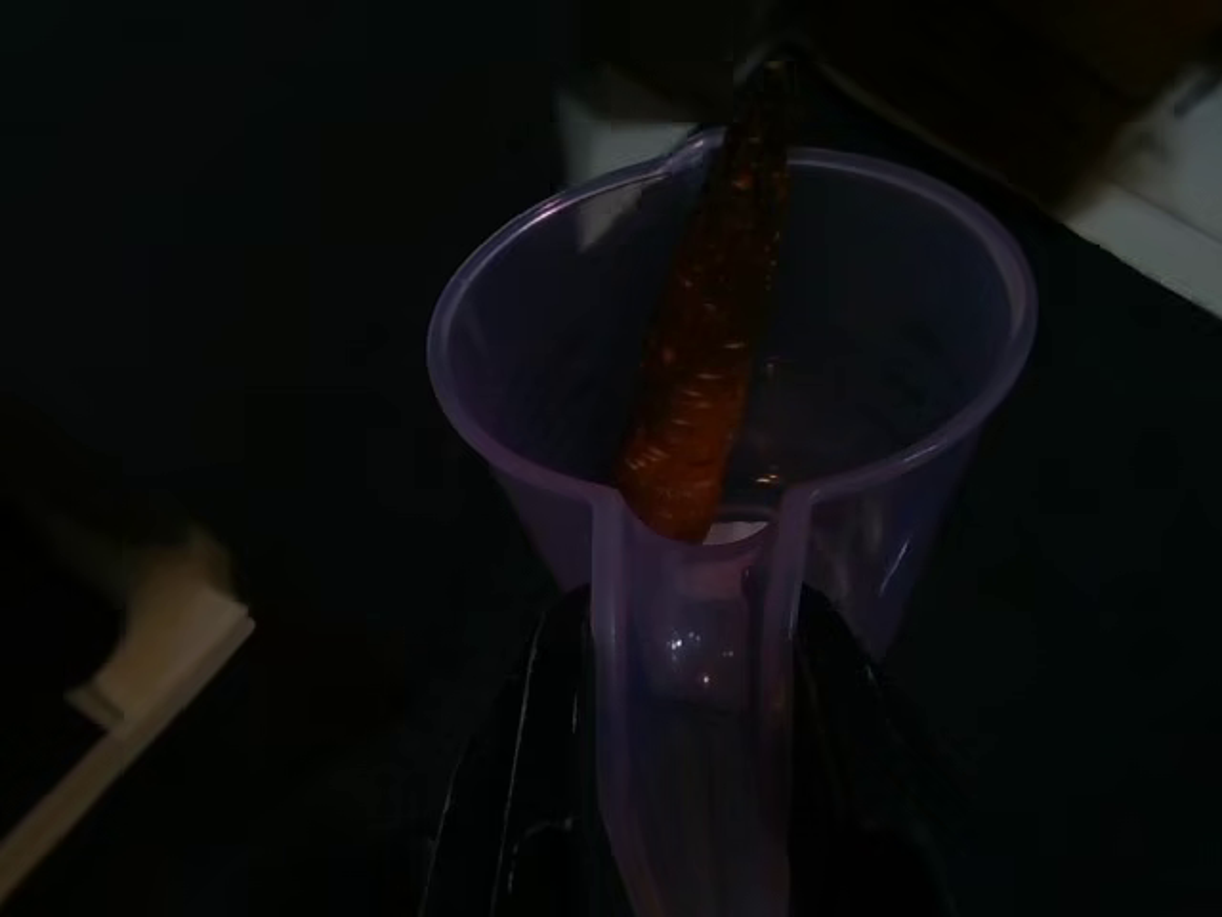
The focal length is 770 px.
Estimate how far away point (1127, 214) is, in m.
0.831
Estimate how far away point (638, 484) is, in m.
0.119
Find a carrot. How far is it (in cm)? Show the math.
Pixel: (705, 344)
Edge pixels: (667, 279), (768, 309)
Span in pixels = sqrt((768 - 667)^2 + (309 - 279)^2) = 105 px
True span: about 1.6 cm
Depth = focal length * true span / span in pixels = 770 * 1.6 / 105 = 11.7 cm
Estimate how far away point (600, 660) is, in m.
0.085
